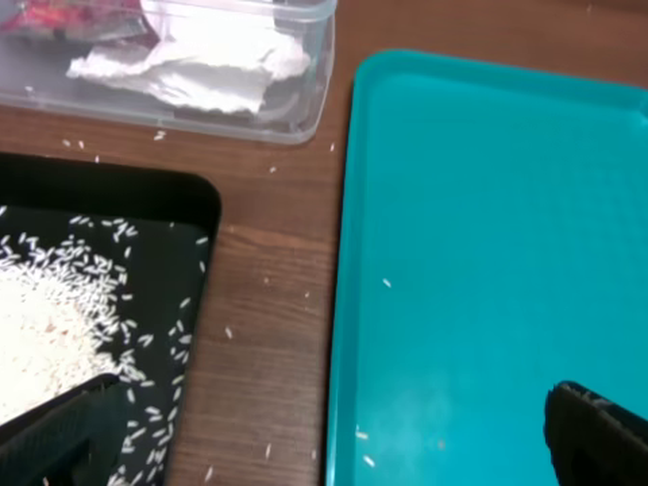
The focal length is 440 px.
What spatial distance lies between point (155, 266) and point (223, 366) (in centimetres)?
7.5

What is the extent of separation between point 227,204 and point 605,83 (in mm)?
353

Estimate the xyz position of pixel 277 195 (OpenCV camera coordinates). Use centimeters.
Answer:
(-3.2, -3.3, 30.8)

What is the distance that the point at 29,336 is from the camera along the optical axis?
0.24 m

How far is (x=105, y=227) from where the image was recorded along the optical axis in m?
0.28

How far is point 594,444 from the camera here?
77 millimetres

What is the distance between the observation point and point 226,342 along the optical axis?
25.1 centimetres

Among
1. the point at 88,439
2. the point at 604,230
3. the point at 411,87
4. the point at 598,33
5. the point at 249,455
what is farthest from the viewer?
the point at 598,33

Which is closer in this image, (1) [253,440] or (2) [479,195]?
(1) [253,440]

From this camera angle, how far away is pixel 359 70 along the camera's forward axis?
357 mm

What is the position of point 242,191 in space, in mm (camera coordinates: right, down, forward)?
(-56, -36, 306)

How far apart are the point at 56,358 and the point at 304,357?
13.2cm

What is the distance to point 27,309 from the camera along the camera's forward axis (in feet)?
0.81

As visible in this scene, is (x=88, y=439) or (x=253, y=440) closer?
(x=88, y=439)

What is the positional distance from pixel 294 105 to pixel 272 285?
0.488ft

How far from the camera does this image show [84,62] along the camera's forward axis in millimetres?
314

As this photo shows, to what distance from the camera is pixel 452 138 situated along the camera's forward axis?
0.35 metres

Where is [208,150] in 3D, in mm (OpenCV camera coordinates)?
(-84, -67, 322)

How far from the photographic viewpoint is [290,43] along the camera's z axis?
35.5 cm

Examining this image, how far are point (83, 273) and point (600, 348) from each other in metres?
0.32

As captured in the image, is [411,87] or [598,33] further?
[598,33]

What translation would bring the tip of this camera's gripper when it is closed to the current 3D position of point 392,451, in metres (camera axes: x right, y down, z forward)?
(0.033, 0.075, 0.133)

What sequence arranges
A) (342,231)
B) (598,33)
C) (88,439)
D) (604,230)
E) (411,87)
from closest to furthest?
(88,439)
(342,231)
(604,230)
(411,87)
(598,33)

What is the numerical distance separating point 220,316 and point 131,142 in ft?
0.50

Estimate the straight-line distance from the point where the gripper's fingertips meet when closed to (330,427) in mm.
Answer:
138

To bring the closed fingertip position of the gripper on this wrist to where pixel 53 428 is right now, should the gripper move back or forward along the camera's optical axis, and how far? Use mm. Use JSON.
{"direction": "back", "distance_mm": 23}

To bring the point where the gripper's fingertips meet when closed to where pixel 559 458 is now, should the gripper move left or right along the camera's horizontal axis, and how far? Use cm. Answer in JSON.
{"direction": "right", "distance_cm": 4.6}
